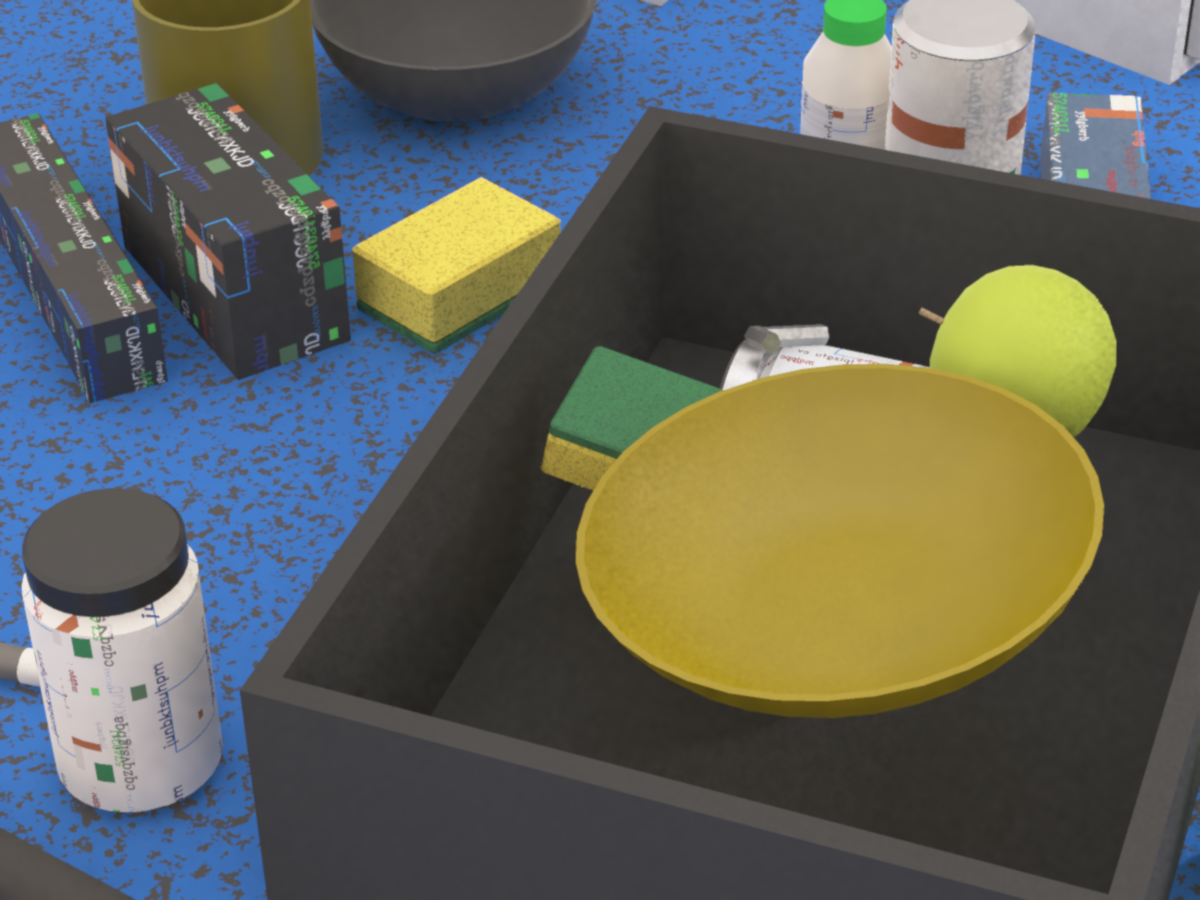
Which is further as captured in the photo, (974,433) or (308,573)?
(308,573)

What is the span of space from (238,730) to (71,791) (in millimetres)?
71

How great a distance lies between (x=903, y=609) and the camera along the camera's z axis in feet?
3.09

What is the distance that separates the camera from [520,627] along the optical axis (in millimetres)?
1062

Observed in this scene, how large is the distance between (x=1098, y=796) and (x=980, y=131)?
363 millimetres

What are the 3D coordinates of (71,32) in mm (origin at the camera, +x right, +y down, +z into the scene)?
(-297, -234, 1460)

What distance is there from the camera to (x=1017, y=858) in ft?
3.15

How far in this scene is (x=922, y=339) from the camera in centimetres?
116.6

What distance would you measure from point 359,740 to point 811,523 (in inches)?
8.55

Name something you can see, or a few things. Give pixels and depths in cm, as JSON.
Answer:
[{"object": "hex key", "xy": [786, 336], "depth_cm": 108.4}, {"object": "jar", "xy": [121, 649], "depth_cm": 92.8}]

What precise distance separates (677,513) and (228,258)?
285mm

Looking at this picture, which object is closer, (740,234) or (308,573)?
(308,573)

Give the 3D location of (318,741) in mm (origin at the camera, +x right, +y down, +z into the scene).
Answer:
(-94, 97, 866)

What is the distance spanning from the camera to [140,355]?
1185 mm

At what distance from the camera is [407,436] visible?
1167mm

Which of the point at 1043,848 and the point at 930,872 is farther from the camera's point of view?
the point at 1043,848

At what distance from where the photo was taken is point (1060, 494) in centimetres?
94.1

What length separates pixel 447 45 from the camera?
4.700 ft
